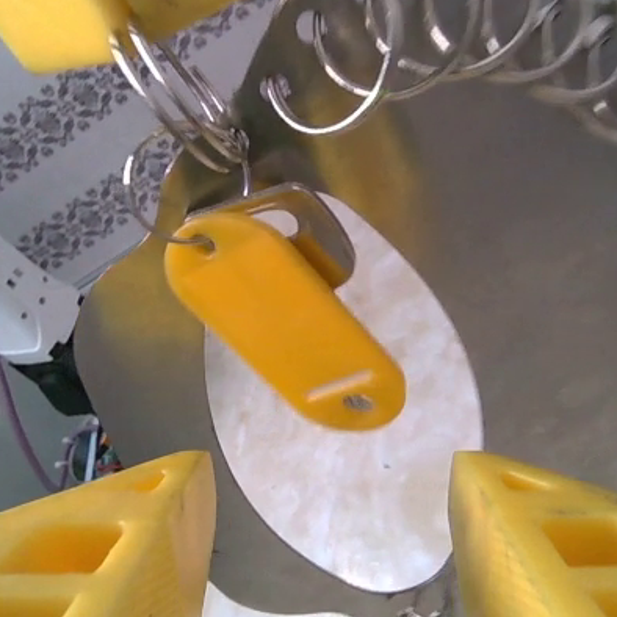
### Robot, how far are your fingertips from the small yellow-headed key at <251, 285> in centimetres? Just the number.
3.2

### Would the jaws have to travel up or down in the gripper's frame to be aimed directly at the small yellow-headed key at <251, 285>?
up

